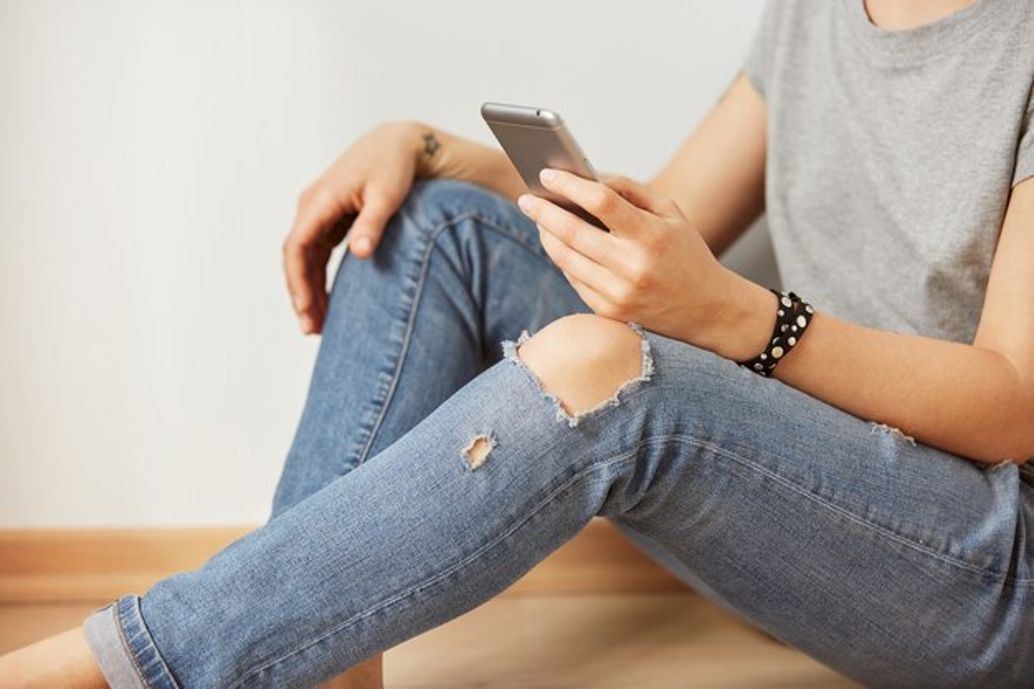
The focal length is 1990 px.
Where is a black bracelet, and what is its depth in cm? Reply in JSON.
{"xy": [782, 332], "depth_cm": 138.8}
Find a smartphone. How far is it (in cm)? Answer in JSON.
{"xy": [539, 149], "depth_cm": 134.8}
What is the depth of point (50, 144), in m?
1.892
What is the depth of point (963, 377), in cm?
141.0
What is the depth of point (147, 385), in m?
1.959
